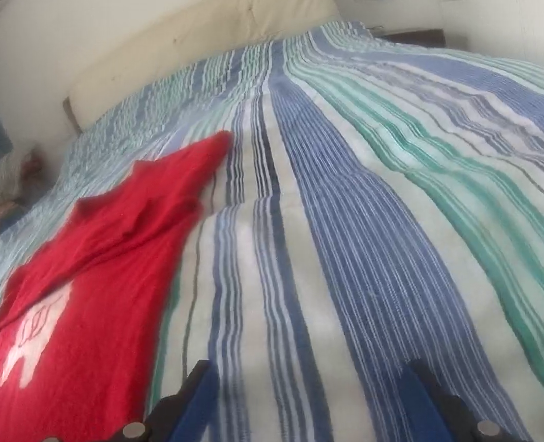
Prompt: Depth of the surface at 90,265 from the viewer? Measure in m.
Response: 0.260 metres

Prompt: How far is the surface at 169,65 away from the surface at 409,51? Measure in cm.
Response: 135.5 centimetres

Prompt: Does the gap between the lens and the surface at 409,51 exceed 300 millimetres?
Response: yes

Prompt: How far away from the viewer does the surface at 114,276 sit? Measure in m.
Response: 0.221 metres

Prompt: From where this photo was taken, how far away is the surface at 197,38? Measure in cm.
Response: 143.2 centimetres

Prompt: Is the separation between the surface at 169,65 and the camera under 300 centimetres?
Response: yes

